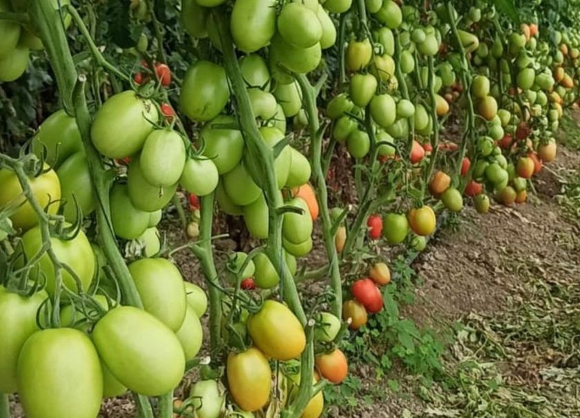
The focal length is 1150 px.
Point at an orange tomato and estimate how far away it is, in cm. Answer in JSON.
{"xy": [333, 366], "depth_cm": 151.8}
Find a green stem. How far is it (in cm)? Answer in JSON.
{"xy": [321, 191], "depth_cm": 180.9}
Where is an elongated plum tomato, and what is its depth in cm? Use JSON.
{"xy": [139, 350], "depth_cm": 97.0}
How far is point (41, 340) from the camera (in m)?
0.94
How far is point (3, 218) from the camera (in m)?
0.97
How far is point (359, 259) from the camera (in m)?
2.04
